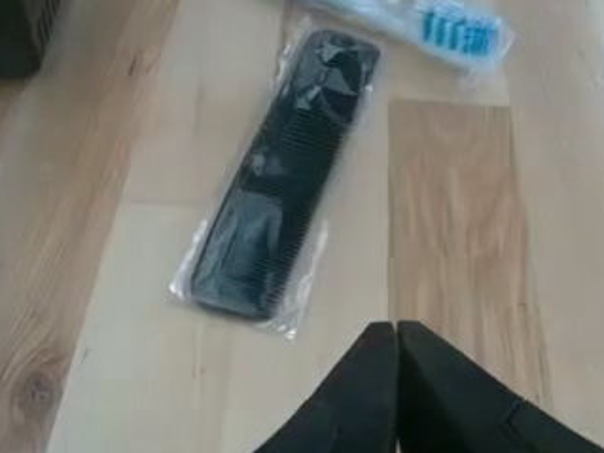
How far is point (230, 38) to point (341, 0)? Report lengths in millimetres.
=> 50
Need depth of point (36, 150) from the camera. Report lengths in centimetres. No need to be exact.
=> 22
